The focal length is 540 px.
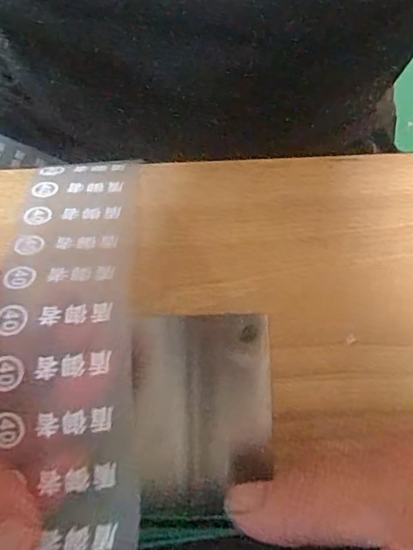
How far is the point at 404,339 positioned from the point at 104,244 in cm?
12.5

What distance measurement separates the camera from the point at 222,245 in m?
0.231

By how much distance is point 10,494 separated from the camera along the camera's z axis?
0.538 feet

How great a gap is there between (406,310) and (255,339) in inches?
2.49

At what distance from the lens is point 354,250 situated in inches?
8.91

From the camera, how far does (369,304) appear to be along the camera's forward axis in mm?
221

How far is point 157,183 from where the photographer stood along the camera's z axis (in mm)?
237

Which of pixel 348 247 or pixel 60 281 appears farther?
pixel 348 247

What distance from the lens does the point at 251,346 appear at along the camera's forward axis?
224 millimetres

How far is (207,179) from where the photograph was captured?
0.237 meters

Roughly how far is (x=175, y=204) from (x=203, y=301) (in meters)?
0.045

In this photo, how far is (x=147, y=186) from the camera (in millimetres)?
236

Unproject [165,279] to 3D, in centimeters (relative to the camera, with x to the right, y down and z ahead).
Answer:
(-1.7, 0.1, 22.9)

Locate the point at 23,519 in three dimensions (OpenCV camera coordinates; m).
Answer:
(-0.050, 0.067, 0.165)

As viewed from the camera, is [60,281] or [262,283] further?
[262,283]

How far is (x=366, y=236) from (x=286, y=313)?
4.8 cm

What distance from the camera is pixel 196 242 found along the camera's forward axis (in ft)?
0.763

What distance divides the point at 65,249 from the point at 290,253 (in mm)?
92

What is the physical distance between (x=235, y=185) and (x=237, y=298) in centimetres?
5.0

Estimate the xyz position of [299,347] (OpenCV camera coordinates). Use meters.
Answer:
(0.038, 0.029, 0.223)

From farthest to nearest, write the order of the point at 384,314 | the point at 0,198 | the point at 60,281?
the point at 0,198 > the point at 384,314 > the point at 60,281

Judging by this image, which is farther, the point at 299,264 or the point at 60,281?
the point at 299,264

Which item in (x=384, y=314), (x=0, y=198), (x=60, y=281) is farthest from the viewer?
(x=0, y=198)
